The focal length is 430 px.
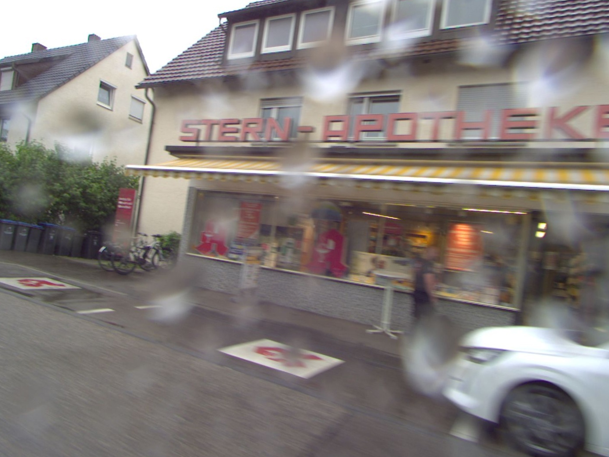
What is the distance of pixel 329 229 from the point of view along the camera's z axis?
380 inches

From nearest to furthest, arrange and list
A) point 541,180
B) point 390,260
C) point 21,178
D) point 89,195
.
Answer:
1. point 541,180
2. point 390,260
3. point 21,178
4. point 89,195

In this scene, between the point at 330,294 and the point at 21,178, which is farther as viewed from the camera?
the point at 21,178

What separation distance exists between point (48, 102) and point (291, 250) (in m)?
15.1

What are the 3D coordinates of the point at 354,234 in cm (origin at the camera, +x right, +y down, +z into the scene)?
(108, 13, 979)

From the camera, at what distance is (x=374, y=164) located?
28.8 feet

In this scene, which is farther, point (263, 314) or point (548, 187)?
point (263, 314)

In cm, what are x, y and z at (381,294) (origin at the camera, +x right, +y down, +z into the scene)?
(150, 126, 883)

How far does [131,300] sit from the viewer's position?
26.4ft

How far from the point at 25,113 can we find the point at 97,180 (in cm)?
645

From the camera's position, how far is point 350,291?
29.9 feet

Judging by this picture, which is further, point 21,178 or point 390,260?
point 21,178

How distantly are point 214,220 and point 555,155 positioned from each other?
288 inches

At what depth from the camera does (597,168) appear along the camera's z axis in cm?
733

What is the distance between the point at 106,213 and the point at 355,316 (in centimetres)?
1140

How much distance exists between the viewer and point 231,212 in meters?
11.2

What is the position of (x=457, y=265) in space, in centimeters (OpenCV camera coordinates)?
(288, 67, 855)

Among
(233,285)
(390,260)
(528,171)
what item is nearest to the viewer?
(528,171)

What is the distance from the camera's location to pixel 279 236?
34.1ft

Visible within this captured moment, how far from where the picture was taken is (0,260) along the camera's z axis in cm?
1040

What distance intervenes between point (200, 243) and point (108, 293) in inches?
133

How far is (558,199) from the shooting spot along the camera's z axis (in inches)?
230

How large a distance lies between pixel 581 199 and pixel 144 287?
820 cm
